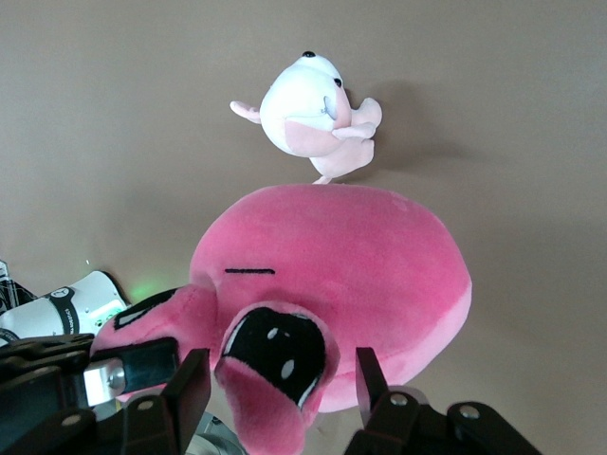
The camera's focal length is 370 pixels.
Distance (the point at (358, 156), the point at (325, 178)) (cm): 6
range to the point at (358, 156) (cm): 50
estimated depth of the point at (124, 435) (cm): 10
